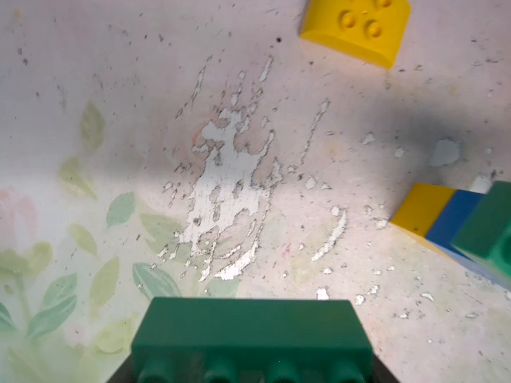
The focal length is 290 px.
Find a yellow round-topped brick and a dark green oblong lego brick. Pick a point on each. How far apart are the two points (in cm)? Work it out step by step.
Yellow round-topped brick: pixel (355, 18), depth ≈ 16.3 cm
Dark green oblong lego brick: pixel (251, 346), depth ≈ 6.6 cm
Gap across the image ≈ 13.8 cm
Depth gap = 16.3 - 6.6 = 9.7 cm
Straight-line distance = √(gap across the image² + depth gap²) = √(13.8² + 9.7²) = 16.9 cm
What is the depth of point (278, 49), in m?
0.18
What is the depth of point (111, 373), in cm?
20.7
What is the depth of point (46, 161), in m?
0.19
